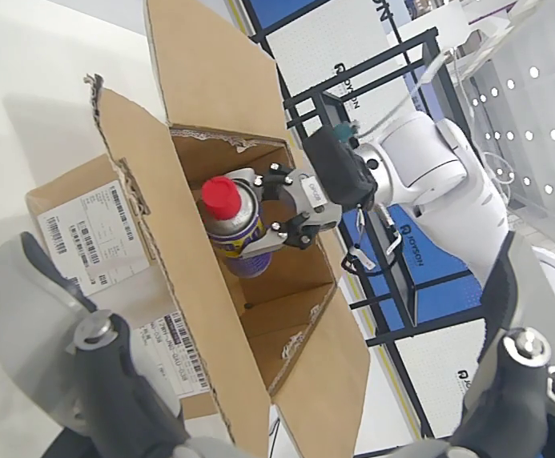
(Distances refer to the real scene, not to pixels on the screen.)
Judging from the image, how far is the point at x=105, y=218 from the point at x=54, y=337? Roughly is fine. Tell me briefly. Roughly 10 inches.
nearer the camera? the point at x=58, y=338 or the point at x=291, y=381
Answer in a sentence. That's the point at x=58, y=338.
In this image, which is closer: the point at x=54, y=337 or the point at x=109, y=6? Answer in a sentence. It's the point at x=54, y=337.
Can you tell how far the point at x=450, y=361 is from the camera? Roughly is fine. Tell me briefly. Looks like 133 inches.
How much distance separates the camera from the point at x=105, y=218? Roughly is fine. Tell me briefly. 13 inches, roughly.
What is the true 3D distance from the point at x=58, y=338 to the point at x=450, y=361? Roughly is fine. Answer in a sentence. I get 153 inches.
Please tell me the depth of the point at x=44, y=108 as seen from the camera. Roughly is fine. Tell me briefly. About 16 inches from the camera.
